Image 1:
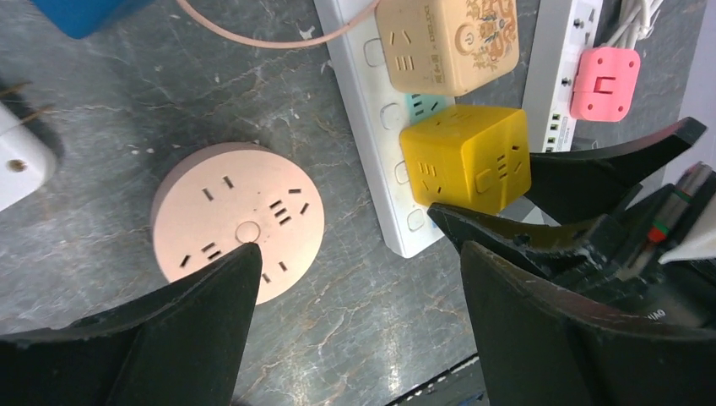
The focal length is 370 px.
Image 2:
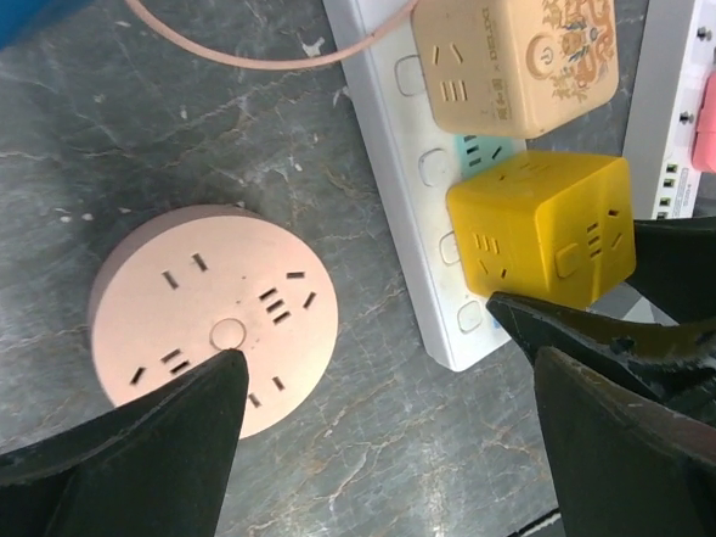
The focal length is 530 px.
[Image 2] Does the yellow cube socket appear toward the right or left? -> right
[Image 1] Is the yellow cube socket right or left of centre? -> right
